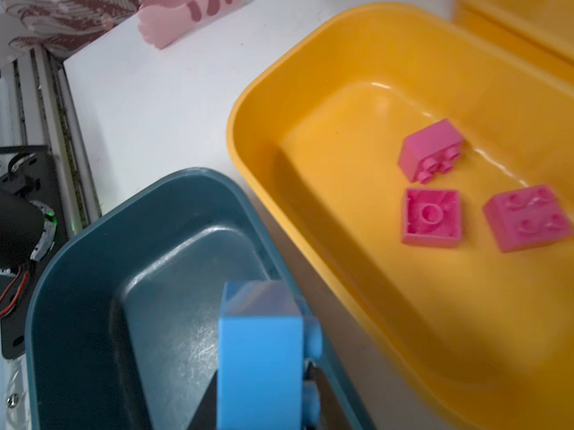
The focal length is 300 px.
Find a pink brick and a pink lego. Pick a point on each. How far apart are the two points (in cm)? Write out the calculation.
Pink brick: pixel (430, 207), depth ≈ 19.7 cm
Pink lego: pixel (526, 217), depth ≈ 18.1 cm
Difference in the image plane ≈ 4.9 cm
Depth difference = 19.7 - 18.1 = 1.6 cm
Total distance = √(difference in the image plane² + depth difference²) = √(4.9² + 1.6²) = 5.2 cm
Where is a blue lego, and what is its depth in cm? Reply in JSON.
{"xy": [268, 406], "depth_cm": 6.7}
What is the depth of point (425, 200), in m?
0.205
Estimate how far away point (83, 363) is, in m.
0.210
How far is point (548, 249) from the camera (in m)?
0.190
